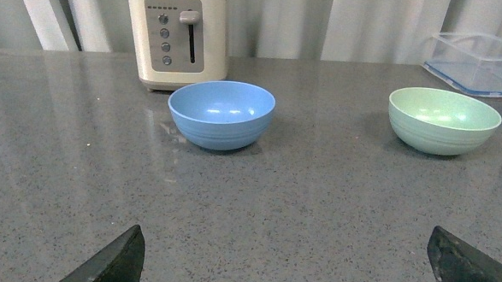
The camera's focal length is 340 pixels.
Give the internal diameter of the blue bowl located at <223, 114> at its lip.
12.9cm

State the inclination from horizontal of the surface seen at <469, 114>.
61 deg

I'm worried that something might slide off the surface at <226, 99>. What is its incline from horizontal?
64 deg

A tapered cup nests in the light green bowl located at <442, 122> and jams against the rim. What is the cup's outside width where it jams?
12.5cm

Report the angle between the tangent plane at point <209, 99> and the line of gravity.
23 deg

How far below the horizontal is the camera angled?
28 deg

